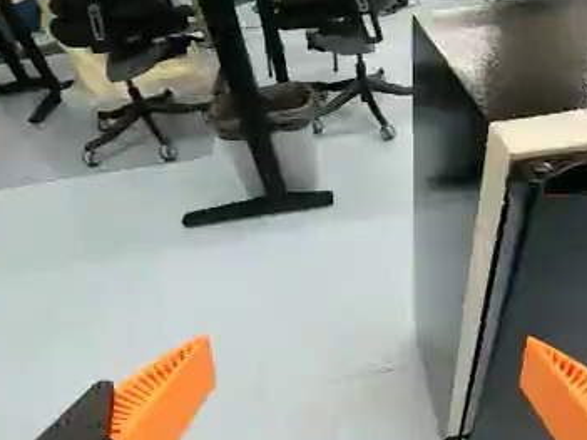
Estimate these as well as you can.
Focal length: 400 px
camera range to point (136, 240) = 5.5 feet
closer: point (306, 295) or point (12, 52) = point (306, 295)
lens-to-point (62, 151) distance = 8.0 feet
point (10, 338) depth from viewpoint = 4.6 feet
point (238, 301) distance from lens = 4.3 feet
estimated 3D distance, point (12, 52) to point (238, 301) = 10.1 feet
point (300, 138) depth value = 4.7 feet
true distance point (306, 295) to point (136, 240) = 2.5 feet
